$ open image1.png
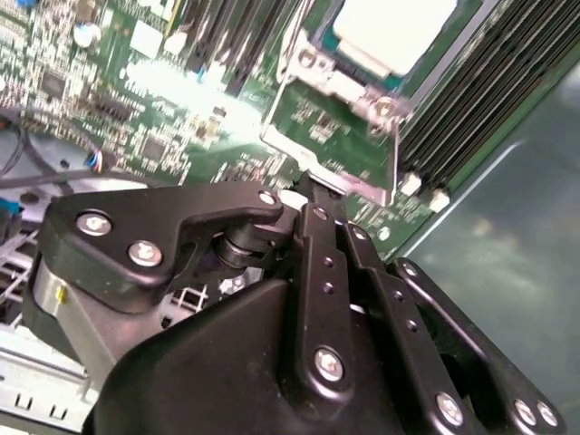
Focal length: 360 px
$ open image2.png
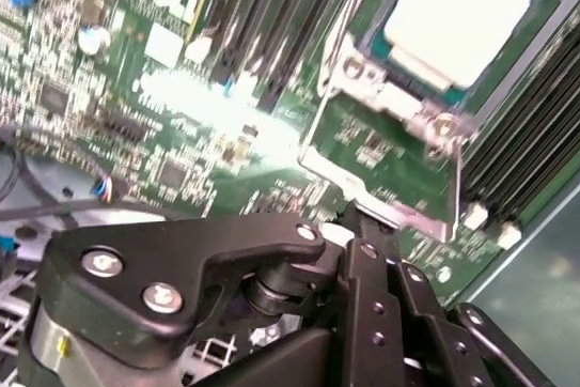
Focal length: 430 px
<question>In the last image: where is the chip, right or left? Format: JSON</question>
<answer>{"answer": "left"}</answer>
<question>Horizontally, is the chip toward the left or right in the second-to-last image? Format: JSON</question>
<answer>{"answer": "left"}</answer>
